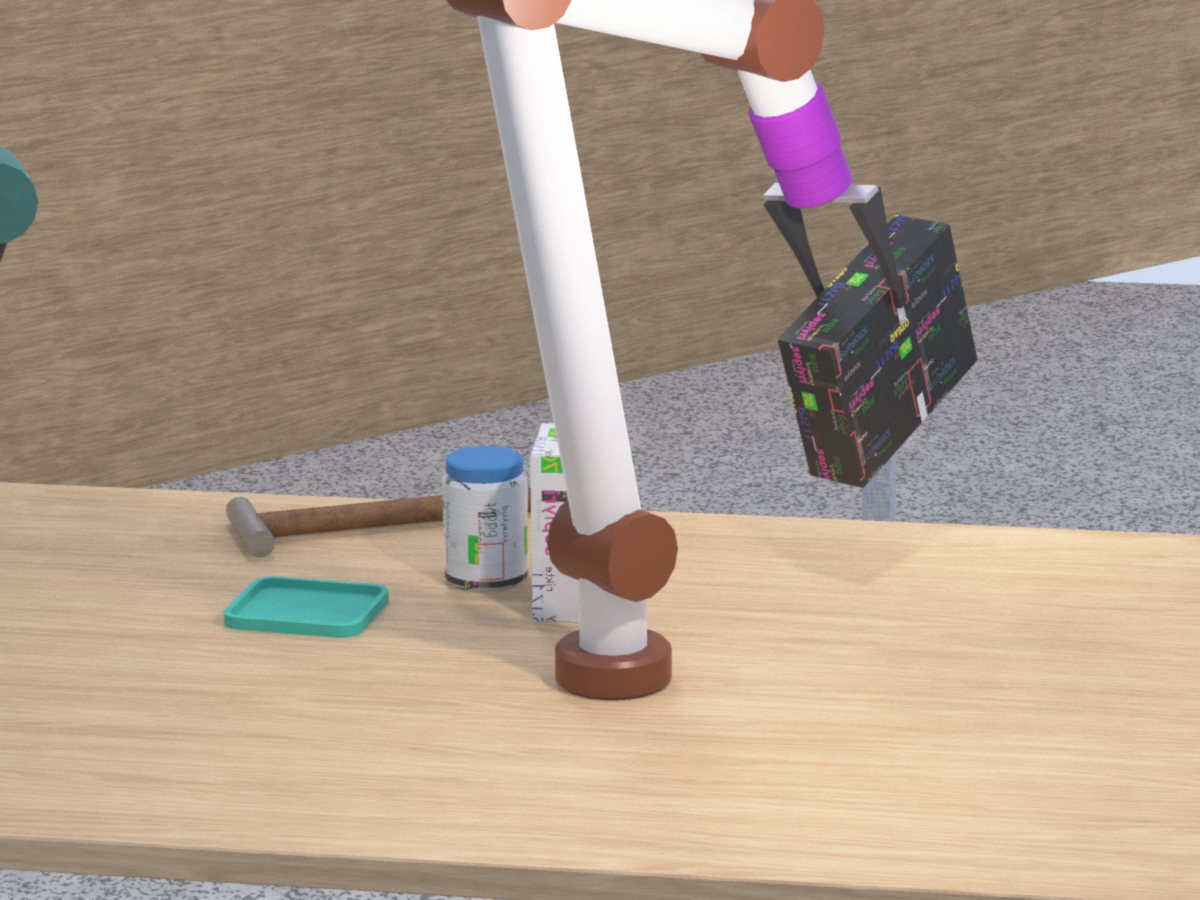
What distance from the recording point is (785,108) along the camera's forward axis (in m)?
3.481

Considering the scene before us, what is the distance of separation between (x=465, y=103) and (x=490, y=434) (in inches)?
23.60

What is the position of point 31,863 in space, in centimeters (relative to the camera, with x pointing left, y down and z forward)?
(45.5, 33.1, 321.0)

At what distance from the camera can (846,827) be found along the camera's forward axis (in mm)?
3207

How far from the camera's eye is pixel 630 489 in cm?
344.6

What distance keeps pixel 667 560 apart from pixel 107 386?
11.672 feet

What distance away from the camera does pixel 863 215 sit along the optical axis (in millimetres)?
3517

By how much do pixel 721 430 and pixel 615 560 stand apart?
385.9 centimetres

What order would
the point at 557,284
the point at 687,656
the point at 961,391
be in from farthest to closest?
the point at 961,391 > the point at 687,656 > the point at 557,284

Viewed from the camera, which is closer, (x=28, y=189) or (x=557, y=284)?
(x=557, y=284)

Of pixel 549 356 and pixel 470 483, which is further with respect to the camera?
pixel 470 483

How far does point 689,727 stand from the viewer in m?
3.417

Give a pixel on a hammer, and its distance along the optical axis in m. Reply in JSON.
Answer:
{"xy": [328, 518], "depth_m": 3.902}

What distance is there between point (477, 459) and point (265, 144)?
10.896 ft

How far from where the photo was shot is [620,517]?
3445 millimetres

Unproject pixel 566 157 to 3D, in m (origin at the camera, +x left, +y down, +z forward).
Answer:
(0.028, -0.241, 3.313)

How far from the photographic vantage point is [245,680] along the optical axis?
3.533 meters

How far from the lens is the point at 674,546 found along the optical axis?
3.475 metres

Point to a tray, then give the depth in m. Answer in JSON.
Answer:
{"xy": [306, 607], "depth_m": 3.703}
